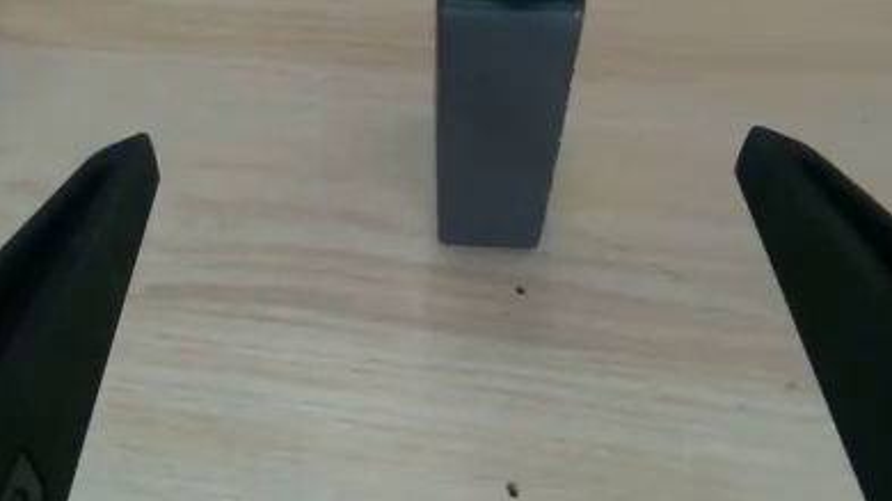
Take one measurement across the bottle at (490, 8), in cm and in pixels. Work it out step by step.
Actual size: about 2.9 cm
Edges: (438, 6), (582, 14)
Apparent size = sqrt((582 - 438)^2 + (14 - 6)^2) = 144 px
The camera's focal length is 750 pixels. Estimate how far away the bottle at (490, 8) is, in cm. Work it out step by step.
Depth = focal length * actual size / apparent size = 750 * 2.9 / 144 = 15.1 cm
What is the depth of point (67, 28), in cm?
31.5
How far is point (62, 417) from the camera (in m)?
0.08
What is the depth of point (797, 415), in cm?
21.3
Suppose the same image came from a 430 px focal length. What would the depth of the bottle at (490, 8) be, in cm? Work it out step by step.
Depth = focal length * actual size / apparent size = 430 * 2.9 / 144 = 8.7 cm
